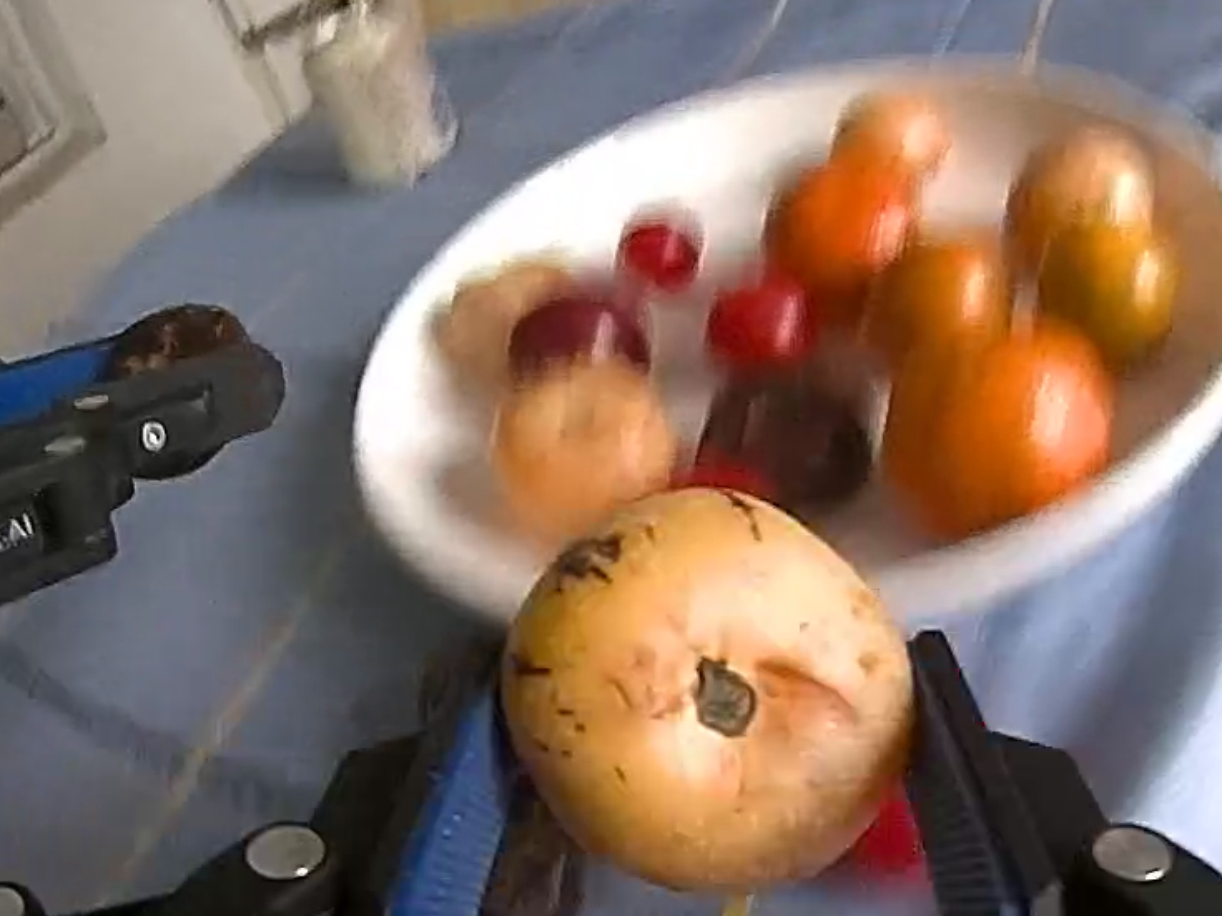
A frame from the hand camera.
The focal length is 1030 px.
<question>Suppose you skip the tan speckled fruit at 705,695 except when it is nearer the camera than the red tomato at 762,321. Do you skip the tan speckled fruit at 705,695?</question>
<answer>No.</answer>
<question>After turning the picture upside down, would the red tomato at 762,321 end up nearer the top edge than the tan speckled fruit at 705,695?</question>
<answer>No.</answer>
